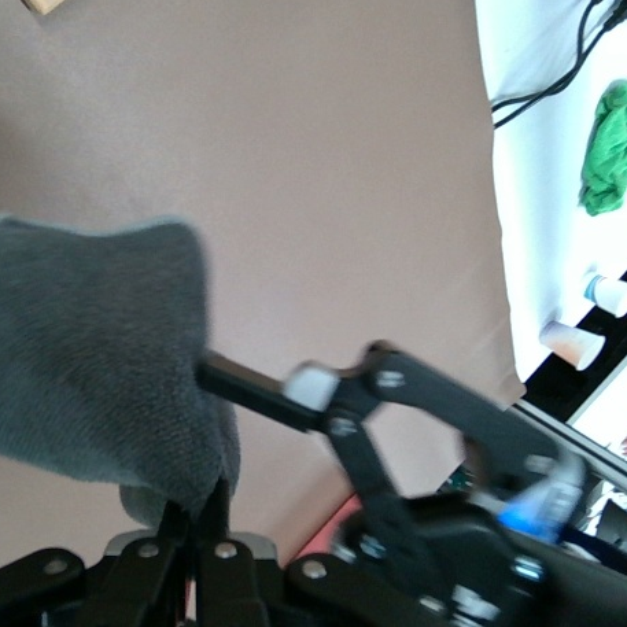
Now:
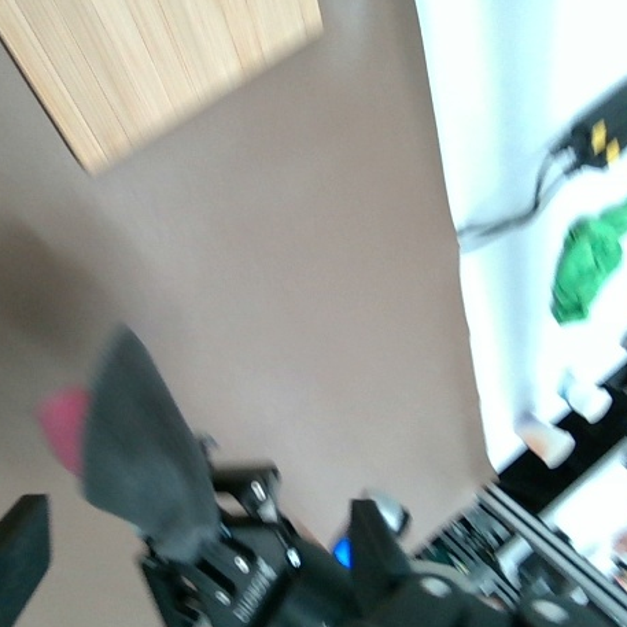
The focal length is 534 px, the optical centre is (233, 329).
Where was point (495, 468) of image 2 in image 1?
[523, 381]
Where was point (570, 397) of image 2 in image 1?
[597, 296]
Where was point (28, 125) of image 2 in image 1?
out of view
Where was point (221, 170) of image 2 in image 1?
[216, 18]
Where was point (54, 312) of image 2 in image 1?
hidden
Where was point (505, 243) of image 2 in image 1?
[538, 118]
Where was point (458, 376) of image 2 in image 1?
[488, 282]
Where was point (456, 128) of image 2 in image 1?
out of view
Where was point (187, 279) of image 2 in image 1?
[185, 174]
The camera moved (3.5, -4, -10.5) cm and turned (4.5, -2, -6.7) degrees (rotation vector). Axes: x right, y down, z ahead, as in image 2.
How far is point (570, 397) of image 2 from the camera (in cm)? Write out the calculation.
Same point in image 1: (597, 296)
Lens distortion: small
Corrected for the turn = (597, 296) rotated by (-4.5, 2, 6.7) degrees = (624, 383)
Parallax in x = 624 - 570 = 54 px
Pixels from centre = 624 - 233 = 391 px
Depth = (focal length · move right - pixels from centre · move ahead) / parallax = (534 · 3.5 - 391 · (-10.5)) / 54 = (1869 - (-4105.5)) / 54 = 5974.5 / 54 = 110.6 cm
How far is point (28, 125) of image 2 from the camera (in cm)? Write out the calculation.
Same point in image 1: out of view, so can't triangulate
Depth by eye ≈ 38.8 cm
